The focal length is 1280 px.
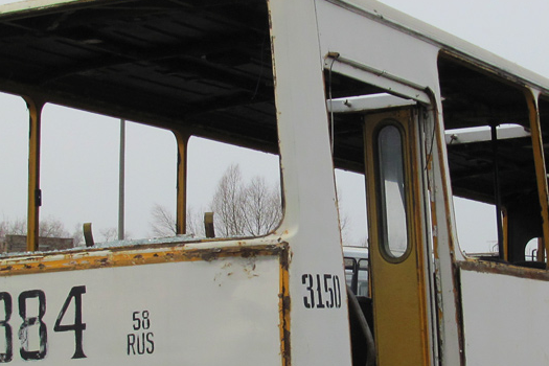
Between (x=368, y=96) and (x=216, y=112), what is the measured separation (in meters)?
1.30

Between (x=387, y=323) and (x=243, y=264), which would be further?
(x=387, y=323)

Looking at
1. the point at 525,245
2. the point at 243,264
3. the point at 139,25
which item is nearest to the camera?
the point at 243,264

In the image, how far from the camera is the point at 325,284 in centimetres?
498

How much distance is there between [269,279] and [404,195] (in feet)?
4.49

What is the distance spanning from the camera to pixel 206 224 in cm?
523

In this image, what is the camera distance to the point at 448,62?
6436 mm

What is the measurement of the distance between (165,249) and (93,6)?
3.77 ft

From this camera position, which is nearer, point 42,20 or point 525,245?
point 42,20

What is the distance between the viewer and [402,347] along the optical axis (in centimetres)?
586

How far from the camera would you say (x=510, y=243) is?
23.3ft

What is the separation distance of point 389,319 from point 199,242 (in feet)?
4.23

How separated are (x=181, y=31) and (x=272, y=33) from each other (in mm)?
932

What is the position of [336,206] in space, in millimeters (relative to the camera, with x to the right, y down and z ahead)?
(246, 94, 5112)

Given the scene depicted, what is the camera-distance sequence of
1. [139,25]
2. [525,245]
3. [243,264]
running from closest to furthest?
[243,264] → [139,25] → [525,245]

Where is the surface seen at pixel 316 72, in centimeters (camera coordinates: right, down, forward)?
(17, -44, 518)

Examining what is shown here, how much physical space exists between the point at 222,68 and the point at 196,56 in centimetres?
22

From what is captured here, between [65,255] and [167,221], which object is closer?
[65,255]

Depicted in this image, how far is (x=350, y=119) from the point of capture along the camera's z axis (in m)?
6.10

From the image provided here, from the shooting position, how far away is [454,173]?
279 inches

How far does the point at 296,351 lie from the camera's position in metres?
4.78

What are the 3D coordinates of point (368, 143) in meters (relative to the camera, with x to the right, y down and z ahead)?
(0.45, -0.19, 6.11)

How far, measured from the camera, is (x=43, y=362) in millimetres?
5255
